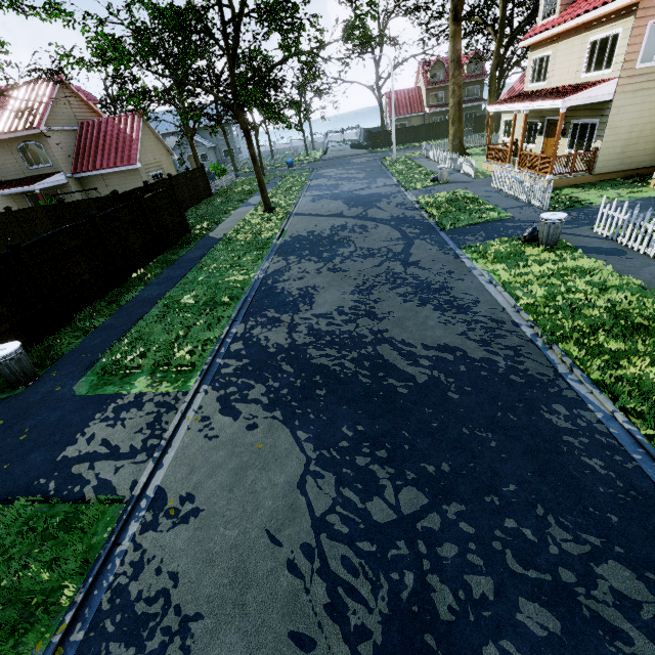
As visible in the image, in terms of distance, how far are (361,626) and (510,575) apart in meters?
1.60

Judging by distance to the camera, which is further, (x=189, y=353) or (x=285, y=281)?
(x=285, y=281)

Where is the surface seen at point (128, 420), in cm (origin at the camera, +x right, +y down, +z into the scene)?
(-370, 172, 609)

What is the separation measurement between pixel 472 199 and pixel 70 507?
57.5 feet

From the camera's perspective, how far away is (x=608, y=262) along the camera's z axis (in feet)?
28.0

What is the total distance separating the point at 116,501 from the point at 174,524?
1.10 meters

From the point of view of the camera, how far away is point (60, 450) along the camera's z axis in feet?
18.4

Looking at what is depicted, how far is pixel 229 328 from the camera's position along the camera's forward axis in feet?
28.4

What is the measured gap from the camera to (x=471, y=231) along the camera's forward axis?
12188mm

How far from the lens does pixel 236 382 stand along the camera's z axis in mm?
6676

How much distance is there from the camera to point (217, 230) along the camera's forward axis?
1753cm

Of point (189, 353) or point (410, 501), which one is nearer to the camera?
point (410, 501)

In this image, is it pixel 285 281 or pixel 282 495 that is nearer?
pixel 282 495

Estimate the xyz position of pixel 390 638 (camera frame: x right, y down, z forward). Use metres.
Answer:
(0.60, 2.94, 3.10)

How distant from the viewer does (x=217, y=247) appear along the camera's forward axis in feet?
48.8

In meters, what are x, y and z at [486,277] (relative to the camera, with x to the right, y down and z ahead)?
(4.40, -1.37, 9.06)

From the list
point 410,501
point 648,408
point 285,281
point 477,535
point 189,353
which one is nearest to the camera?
point 477,535

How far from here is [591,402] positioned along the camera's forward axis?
5090 millimetres

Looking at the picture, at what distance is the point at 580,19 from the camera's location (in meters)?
13.9

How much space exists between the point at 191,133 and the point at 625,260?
102 ft

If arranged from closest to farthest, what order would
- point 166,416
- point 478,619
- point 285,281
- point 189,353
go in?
point 478,619
point 166,416
point 189,353
point 285,281

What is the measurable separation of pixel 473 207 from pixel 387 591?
1451 cm

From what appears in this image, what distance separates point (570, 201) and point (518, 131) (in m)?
10.6
